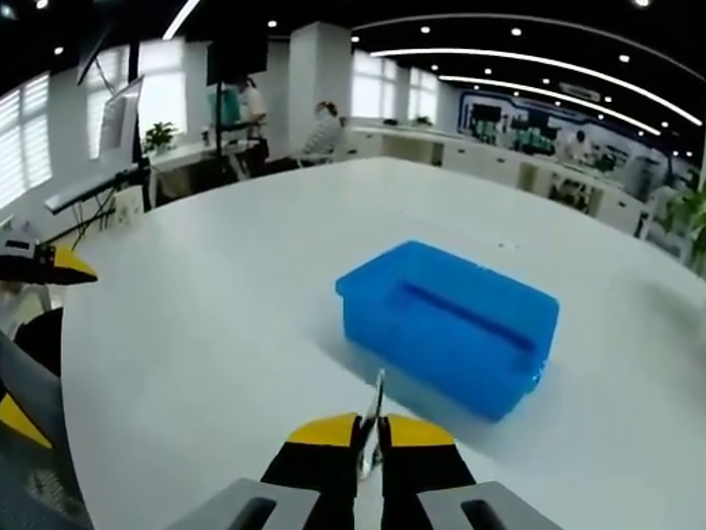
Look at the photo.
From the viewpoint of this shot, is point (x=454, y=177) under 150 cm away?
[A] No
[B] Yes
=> [B]
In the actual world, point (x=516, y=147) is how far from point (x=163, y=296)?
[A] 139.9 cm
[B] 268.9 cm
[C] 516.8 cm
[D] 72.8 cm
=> [C]
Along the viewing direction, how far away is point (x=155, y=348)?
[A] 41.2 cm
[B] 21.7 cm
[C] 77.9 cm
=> [B]
